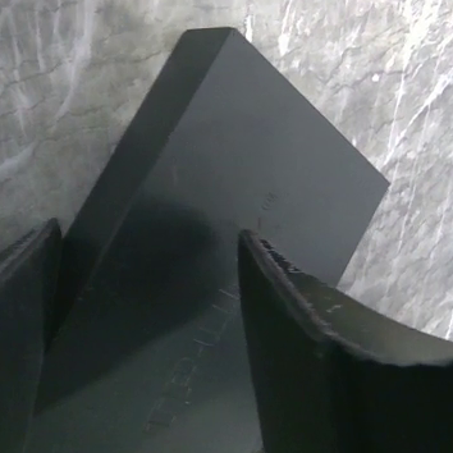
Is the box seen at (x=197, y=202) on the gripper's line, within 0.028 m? yes
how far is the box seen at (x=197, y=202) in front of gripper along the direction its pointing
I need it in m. 0.007 m
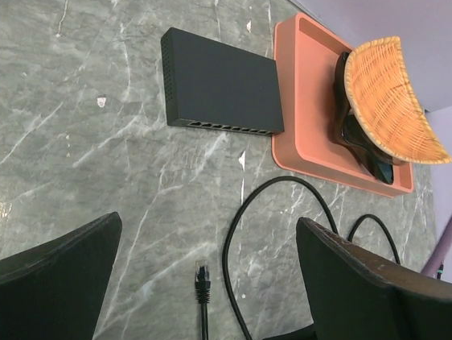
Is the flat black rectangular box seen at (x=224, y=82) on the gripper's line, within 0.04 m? no
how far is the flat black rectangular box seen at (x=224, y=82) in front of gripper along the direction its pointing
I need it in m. 0.239 m
